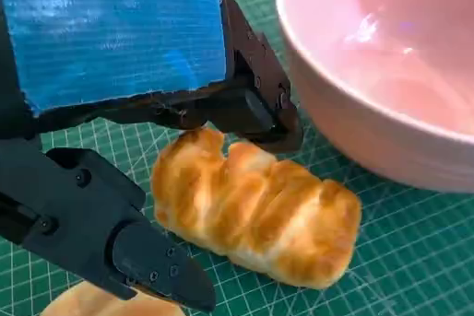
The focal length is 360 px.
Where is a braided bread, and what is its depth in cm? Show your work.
Location: (257, 207)
Endpoints: (154, 165), (354, 251)
Size in pixels = √((354 − 154)² + (251 − 165)²) = 218 px
Real size ≈ 10.9 cm
Distance = focal length × real size ÷ size in pixels = 360 × 10.9 ÷ 218 = 18.0 cm
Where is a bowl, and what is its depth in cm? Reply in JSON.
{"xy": [414, 47], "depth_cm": 27.5}
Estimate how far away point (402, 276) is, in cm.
19.2
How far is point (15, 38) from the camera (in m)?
0.06
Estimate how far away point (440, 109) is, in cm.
25.2
